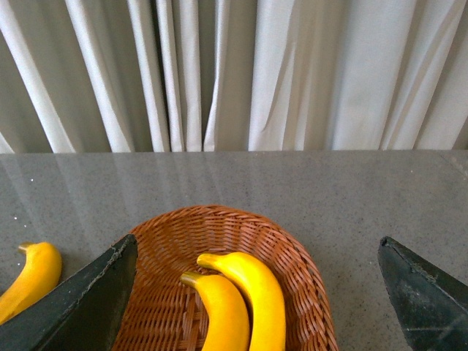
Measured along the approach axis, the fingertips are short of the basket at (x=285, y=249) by 168 mm.
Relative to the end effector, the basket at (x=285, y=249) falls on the right.
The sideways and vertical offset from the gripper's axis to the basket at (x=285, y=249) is 49 mm to the right and 163 mm down.
